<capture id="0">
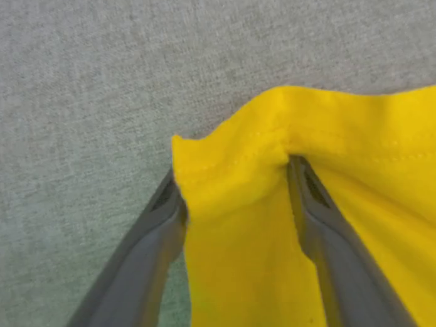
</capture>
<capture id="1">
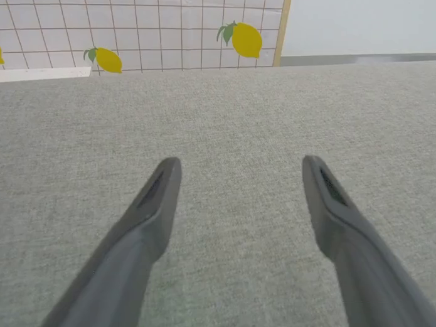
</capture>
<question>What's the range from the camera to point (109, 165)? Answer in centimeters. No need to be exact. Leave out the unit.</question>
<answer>16</answer>
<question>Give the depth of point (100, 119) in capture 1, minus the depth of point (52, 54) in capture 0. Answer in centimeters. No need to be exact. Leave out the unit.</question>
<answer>9</answer>
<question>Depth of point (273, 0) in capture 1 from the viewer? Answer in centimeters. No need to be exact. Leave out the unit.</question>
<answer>69</answer>
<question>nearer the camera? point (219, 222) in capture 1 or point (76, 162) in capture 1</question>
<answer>point (219, 222) in capture 1</answer>
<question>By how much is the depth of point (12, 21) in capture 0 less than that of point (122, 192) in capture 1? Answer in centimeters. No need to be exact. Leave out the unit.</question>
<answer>4</answer>
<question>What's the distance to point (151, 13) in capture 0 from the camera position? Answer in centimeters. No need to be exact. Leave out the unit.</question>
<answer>10</answer>
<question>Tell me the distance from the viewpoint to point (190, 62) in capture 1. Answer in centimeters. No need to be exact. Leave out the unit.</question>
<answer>76</answer>
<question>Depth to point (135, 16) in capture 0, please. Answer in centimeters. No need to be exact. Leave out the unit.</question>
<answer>10</answer>
